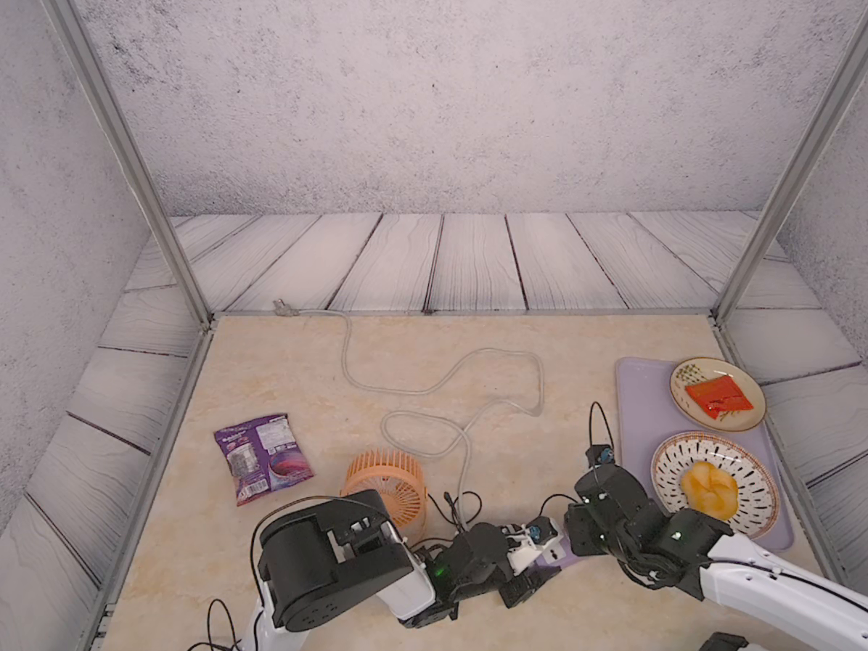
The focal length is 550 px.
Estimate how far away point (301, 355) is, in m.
1.17
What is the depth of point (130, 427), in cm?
99.1
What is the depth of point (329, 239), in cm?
112.7
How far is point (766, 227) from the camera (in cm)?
107.2
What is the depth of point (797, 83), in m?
0.89
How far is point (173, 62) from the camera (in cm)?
86.5
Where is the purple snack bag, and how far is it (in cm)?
(265, 455), 97.1 cm
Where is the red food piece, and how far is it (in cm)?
(718, 395), 105.9 cm
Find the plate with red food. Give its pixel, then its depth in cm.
(717, 395), 105.9 cm
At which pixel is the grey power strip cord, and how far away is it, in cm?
(409, 427), 104.5 cm
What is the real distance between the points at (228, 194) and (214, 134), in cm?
12.0
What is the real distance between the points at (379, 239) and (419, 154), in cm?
20.2
